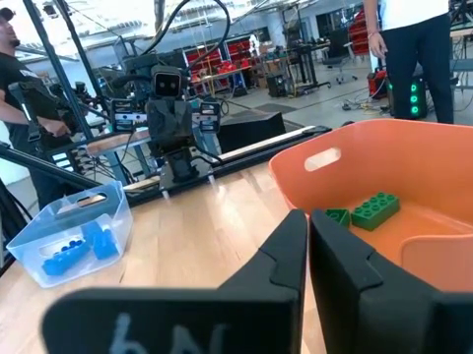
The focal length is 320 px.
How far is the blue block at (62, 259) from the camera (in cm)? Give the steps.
Physical size ≈ 7.3 cm
Opposite edges: (46, 272), (88, 242)
Size in pixels = √((88 - 46)² + (272 - 242)²) = 52 px
Depth = focal length × physical size / size in pixels = 320 × 7.3 / 52 = 44.9 cm
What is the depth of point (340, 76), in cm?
564.9
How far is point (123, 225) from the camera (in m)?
0.555
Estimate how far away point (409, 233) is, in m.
0.381
